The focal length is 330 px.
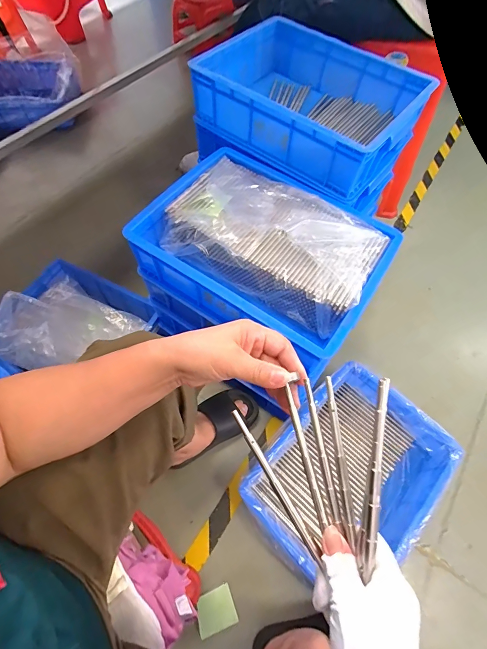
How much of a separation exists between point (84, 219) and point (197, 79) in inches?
27.00

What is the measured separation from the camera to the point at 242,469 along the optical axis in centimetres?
76.6

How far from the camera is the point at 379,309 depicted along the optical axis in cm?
104.7

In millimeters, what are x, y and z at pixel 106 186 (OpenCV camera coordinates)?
(-492, -494, 1188)

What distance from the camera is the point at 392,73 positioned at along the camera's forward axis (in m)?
0.70

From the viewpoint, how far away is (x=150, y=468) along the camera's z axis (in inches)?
16.62

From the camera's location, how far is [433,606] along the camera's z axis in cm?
67.3

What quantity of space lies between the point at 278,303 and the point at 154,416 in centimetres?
31.4

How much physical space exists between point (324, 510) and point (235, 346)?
16.1 cm

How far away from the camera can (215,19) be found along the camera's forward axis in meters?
1.58

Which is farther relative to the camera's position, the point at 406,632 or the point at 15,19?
the point at 15,19

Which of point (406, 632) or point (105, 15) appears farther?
point (105, 15)

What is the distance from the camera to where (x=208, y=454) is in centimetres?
80.1

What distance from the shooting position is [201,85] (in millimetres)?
659

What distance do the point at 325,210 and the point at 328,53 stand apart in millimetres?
446

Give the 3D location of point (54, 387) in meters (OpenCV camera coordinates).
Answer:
(-0.184, 0.061, 0.322)

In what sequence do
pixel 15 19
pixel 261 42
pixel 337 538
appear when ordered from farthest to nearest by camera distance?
pixel 15 19, pixel 261 42, pixel 337 538

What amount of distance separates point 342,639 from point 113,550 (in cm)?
30.7

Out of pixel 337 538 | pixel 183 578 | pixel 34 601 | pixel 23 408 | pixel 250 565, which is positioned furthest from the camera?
pixel 250 565

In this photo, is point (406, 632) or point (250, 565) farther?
point (250, 565)

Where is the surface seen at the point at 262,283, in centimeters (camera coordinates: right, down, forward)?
(3.5, -7.4, 59.6)

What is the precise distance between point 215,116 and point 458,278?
88.7 centimetres

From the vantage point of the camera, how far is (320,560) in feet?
0.89
